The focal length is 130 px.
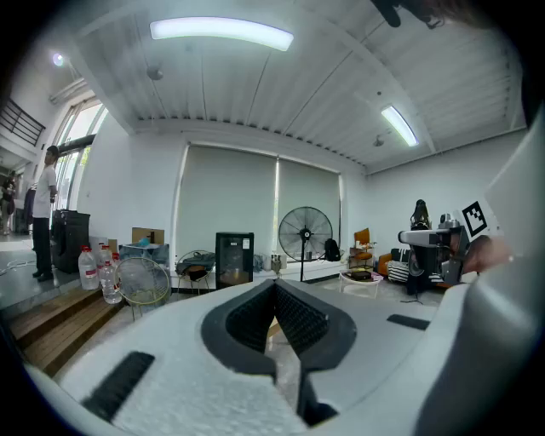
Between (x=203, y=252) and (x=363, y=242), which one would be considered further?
(x=363, y=242)

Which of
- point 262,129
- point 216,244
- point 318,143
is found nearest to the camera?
point 216,244

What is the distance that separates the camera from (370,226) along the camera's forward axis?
3.15m

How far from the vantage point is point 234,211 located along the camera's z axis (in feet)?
7.30

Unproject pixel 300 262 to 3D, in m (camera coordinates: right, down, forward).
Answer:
(0.589, 0.991, 2.596)

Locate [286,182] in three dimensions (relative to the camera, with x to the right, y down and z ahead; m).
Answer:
(0.299, -0.701, 2.635)

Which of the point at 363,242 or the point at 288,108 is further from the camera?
the point at 363,242

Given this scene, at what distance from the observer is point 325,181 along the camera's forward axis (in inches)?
118.64

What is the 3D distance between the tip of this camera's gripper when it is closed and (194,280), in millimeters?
1703

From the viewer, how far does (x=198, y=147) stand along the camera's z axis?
2086 mm

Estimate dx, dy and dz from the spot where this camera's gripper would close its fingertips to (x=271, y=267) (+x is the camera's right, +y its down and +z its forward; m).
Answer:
(-0.027, 0.850, 2.031)

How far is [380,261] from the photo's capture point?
7.332 ft

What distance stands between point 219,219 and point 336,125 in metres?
2.69

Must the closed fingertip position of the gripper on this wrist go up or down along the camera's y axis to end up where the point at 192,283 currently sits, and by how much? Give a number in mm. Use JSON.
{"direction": "down", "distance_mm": 994}

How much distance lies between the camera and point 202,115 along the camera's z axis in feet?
5.62

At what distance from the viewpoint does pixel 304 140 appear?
2474 mm

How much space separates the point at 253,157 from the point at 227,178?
68.8 centimetres

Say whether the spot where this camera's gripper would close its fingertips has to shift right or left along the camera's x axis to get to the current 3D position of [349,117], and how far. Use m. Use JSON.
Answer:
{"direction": "right", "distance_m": 1.286}

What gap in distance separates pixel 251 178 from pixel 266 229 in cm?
101.4

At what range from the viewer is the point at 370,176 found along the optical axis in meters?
3.19

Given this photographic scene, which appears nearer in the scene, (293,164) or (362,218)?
(293,164)

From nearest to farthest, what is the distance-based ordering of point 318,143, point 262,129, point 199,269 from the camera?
point 199,269 → point 262,129 → point 318,143

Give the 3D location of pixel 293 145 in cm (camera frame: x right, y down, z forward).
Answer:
(43.6, -146.8, 244.6)

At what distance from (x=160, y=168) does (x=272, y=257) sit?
248.6 centimetres

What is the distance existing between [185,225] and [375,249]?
4333mm

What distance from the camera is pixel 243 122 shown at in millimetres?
1996

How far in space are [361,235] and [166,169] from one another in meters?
4.37
